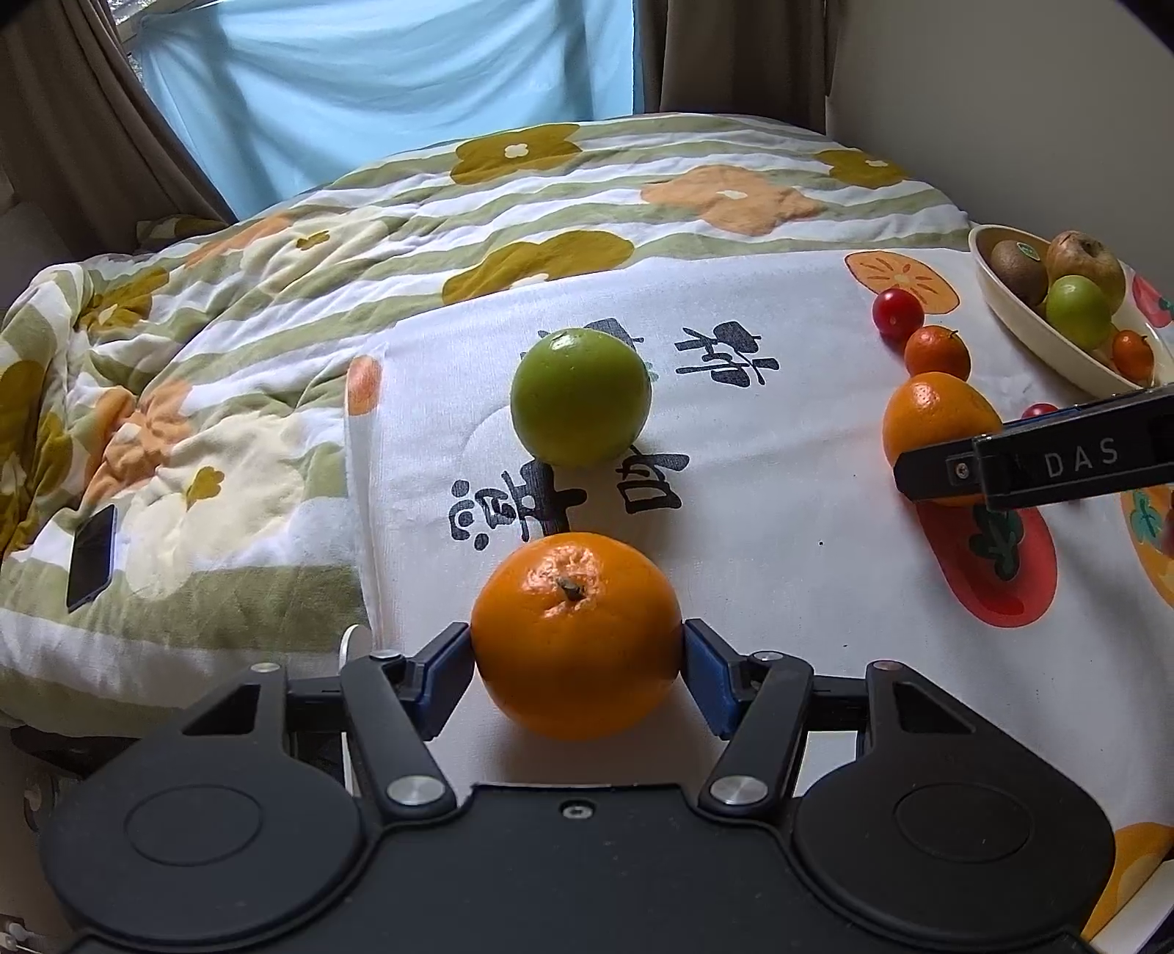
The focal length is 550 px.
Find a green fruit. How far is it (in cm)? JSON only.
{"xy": [580, 395], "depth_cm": 19.3}
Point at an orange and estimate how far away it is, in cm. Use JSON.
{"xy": [577, 621], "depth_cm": 12.5}
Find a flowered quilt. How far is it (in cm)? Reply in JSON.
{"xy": [173, 385], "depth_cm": 63.1}
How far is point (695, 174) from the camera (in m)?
0.82
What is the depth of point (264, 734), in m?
0.07
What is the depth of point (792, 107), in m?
1.15
